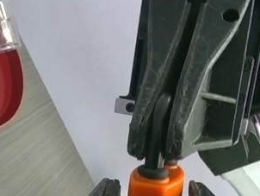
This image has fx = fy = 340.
Q1. How far away from the viewer does point (186, 105) sit in mm?
A1. Estimated at 126 mm.

Q2. Figure out whether point (183, 111) or point (212, 103) is nearer the camera.
A2. Point (183, 111), by the look of it.

Q3. Let me know whether point (193, 31) is farther from the camera than 70 mm.
A3. yes

Q4. is point (162, 108) nearer to camera compared to point (39, 52)
A4. yes

Q5. Depth reading at point (244, 177) in mm?
A5. Point (244, 177) sits about 375 mm away.

Q6. What's the straight distance from point (39, 52) over to point (212, 103) in mm?
A6. I get 737 mm.

